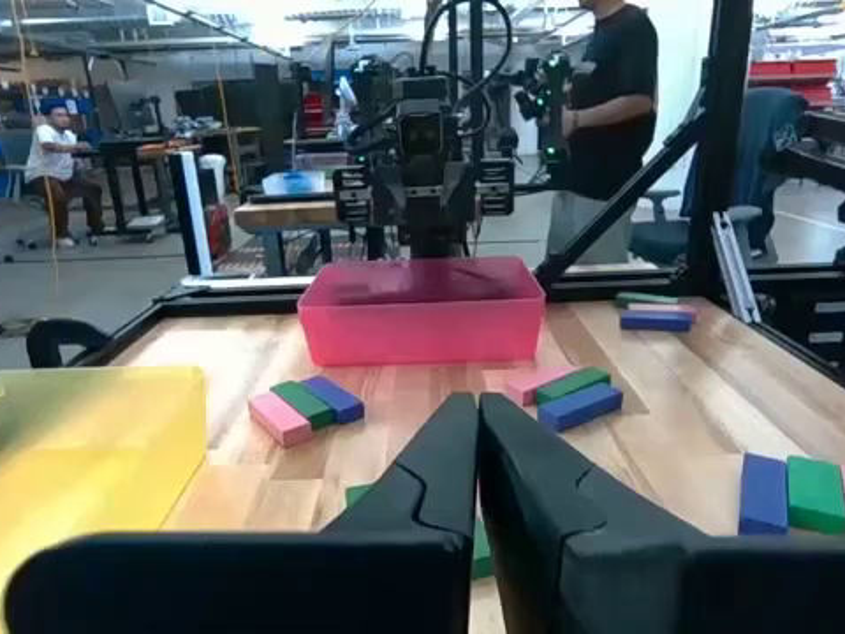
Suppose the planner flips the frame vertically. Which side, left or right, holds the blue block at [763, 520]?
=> right
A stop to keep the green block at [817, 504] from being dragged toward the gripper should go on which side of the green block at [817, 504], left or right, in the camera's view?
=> left
